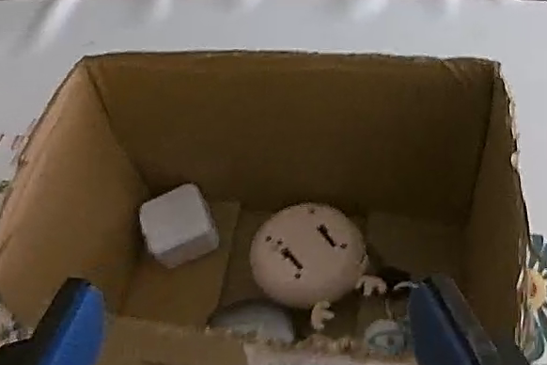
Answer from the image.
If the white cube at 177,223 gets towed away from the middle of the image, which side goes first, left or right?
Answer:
left
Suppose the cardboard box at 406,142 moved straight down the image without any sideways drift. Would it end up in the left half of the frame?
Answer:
no
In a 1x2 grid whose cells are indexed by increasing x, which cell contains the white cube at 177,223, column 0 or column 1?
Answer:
column 0
